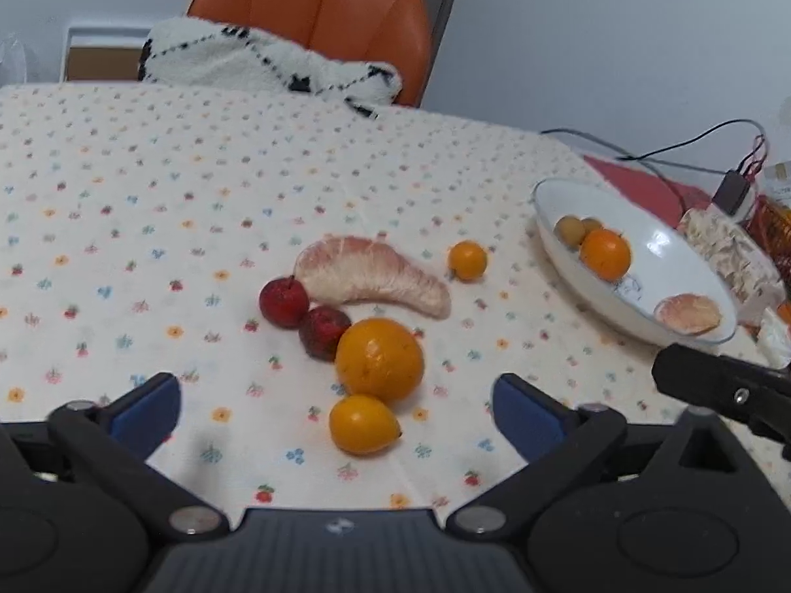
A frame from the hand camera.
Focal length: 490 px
Suppose the image is cut down the middle and the two halves trade places. Would the part of the white cushion @ 265,65 then sit in the right-hand half? Answer: yes
In a 1x2 grid whose cells are indexed by increasing x, which cell contains the white cushion @ 265,65, column 1 or column 0? Answer: column 0
Subtracting the camera distance of the small orange-yellow fruit @ 363,424 from that of the pomelo segment, is the result negative or positive? Answer: positive
If a robot cleared objects in order of distance from the camera, nearest first, would the pomelo segment be cleared before the small orange-yellow fruit @ 363,424? Answer: no
